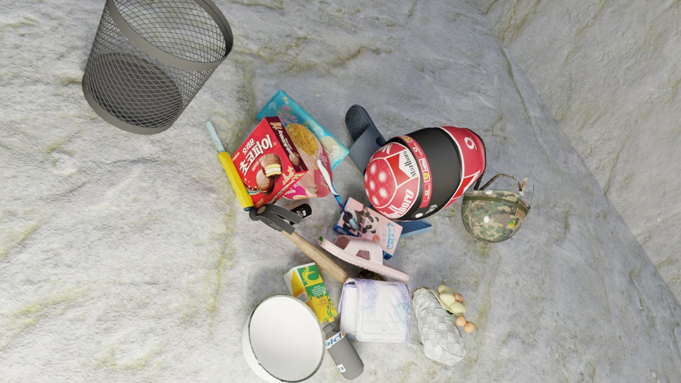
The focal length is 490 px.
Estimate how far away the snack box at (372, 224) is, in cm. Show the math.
Edge pixels: (340, 212), (397, 243)
True size across the line of sight ≈ 15.3 cm
Apparent size = √((397 - 340)² + (243 - 212)²) = 65 px
Depth = focal length × true size / apparent size = 490 × 15.3 / 65 = 115.3 cm
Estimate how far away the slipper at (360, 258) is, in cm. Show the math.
Edge pixels: (319, 243), (409, 275)
True size across the line of sight ≈ 21.3 cm
Apparent size = √((409 - 319)² + (275 - 243)²) = 96 px
Depth = focal length × true size / apparent size = 490 × 21.3 / 96 = 108.7 cm
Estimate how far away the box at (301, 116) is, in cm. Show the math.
Edge pixels: (267, 102), (339, 164)
True size across the line of sight ≈ 23.9 cm
Apparent size = √((339 - 267)² + (164 - 102)²) = 95 px
Depth = focal length × true size / apparent size = 490 × 23.9 / 95 = 123.3 cm
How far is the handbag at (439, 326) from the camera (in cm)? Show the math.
Edge pixels: (428, 288), (449, 365)
True size across the line of sight ≈ 18.4 cm
Apparent size = √((449 - 428)² + (365 - 288)²) = 80 px
Depth = focal length × true size / apparent size = 490 × 18.4 / 80 = 112.7 cm
